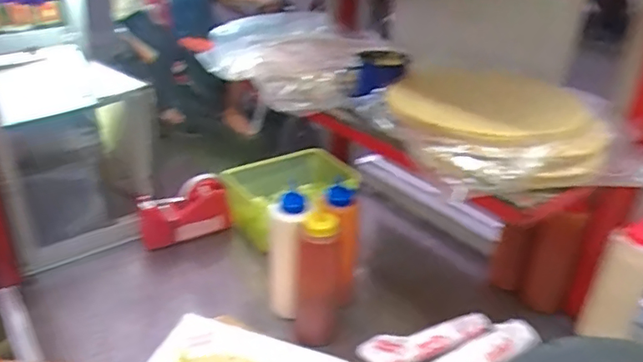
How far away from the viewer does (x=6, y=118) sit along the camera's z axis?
169.4 centimetres

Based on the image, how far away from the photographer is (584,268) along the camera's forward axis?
29.42 inches

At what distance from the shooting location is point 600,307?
2.300ft

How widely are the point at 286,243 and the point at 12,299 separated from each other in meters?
0.458

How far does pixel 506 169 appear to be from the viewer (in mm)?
489

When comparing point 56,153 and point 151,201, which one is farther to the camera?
point 56,153

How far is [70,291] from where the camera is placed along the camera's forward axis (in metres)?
0.797

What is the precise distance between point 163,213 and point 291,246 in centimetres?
33.2

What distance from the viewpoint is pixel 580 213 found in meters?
0.725

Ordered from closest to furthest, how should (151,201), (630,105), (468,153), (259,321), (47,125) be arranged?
(468,153) < (630,105) < (259,321) < (151,201) < (47,125)

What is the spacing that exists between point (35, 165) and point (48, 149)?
74mm

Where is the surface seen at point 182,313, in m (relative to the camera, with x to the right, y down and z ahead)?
(-0.203, 0.193, 0.750)

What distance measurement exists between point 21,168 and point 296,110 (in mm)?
1485

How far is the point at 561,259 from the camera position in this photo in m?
0.760

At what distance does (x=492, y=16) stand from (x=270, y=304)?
64.5cm

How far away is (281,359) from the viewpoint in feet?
2.202

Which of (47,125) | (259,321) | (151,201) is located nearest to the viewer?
(259,321)

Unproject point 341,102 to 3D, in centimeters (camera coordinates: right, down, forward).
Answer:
(2.8, -11.2, 73.3)

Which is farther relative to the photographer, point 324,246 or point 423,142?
point 324,246

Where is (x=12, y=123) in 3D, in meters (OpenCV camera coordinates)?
(-1.036, -0.192, 1.727)

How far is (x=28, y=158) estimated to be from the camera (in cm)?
175.7

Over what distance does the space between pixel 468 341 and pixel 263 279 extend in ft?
1.045

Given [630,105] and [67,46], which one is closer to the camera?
[630,105]
